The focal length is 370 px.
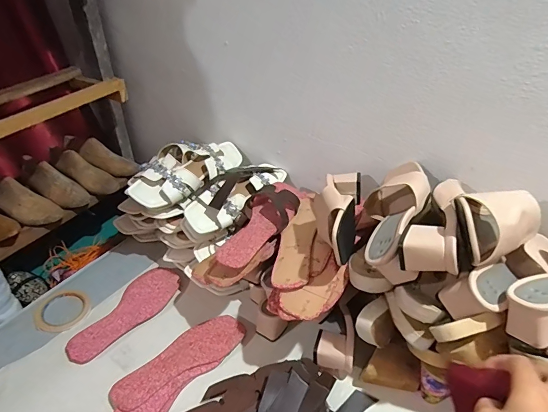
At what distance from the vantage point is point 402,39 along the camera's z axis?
1.906ft

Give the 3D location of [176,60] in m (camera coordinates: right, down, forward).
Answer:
(-0.280, -0.410, 1.055)

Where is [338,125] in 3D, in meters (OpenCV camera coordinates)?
(0.120, -0.151, 0.713)

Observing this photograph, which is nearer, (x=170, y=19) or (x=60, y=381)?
(x=60, y=381)

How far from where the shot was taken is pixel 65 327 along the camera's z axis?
0.672 m

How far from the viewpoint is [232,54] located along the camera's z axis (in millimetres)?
765

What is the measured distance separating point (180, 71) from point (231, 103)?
1.056 ft

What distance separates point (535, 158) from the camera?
1.838 feet

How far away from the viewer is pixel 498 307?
447 mm

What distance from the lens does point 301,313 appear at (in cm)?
52.9

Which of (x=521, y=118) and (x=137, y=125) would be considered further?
(x=137, y=125)

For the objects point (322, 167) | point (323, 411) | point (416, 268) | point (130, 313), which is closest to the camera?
point (416, 268)

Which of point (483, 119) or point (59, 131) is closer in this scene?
point (483, 119)

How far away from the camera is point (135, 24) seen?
96.7 cm

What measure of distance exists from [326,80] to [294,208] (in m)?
0.239

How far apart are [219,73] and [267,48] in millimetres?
135

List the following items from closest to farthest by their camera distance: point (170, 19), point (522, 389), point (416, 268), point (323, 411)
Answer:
1. point (522, 389)
2. point (416, 268)
3. point (323, 411)
4. point (170, 19)

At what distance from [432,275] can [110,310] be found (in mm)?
606

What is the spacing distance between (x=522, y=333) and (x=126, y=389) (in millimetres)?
567

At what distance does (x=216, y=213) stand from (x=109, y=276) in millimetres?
312

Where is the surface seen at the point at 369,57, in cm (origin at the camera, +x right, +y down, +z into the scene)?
(15.5, -24.1, 62.3)

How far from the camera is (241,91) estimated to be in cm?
80.5

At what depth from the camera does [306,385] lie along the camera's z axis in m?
0.548
